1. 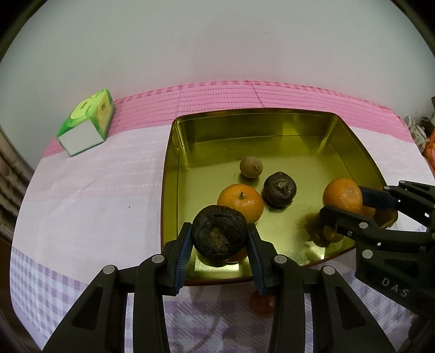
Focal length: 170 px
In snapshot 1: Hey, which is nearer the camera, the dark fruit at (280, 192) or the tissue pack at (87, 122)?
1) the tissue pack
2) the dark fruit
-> 2
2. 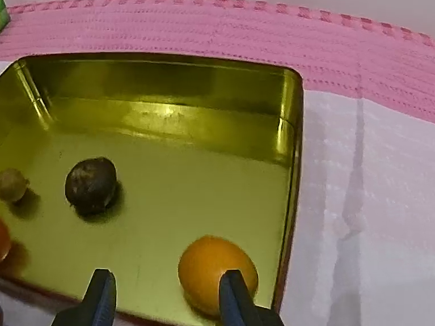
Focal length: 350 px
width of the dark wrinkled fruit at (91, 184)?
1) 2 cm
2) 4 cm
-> 2
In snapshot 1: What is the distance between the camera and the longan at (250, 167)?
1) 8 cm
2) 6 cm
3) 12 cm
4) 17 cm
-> 4
